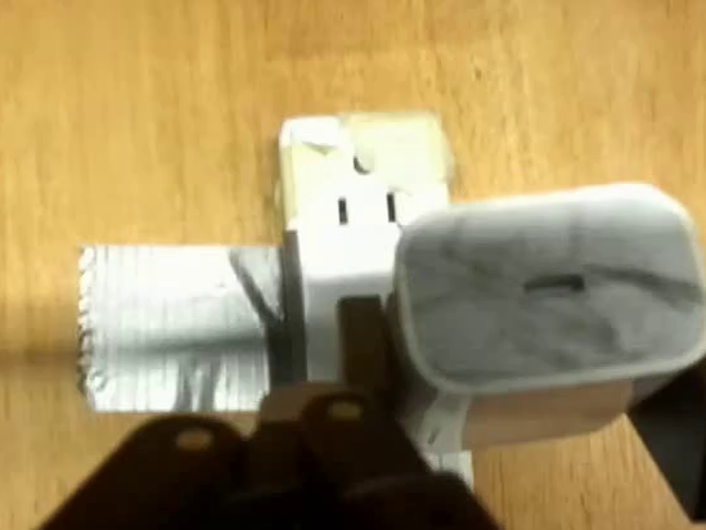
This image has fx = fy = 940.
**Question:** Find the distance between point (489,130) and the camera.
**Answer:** approx. 28.7 centimetres

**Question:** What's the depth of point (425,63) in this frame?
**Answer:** approx. 29.0 centimetres

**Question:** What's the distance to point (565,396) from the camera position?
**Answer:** approx. 13.7 centimetres

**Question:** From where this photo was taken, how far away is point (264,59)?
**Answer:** approx. 28.8 centimetres

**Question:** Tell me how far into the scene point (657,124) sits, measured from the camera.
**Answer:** approx. 28.9 centimetres

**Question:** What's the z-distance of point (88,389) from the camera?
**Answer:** approx. 26.9 centimetres

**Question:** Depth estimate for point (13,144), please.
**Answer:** approx. 28.0 centimetres

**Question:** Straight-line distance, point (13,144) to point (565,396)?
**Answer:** approx. 20.1 centimetres

